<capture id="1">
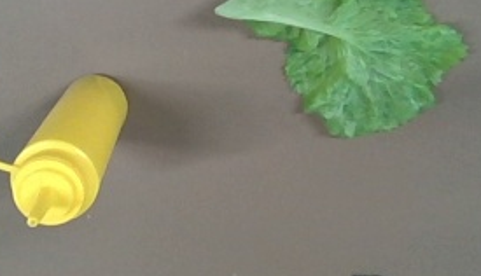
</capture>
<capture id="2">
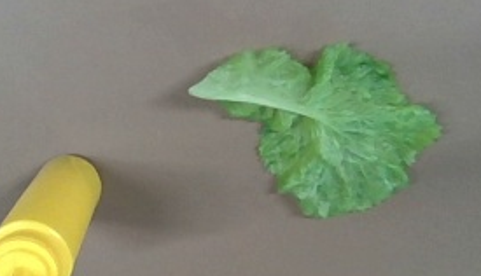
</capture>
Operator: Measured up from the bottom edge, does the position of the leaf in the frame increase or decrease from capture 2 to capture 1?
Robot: Increase
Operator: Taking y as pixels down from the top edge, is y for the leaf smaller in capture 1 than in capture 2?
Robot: Yes
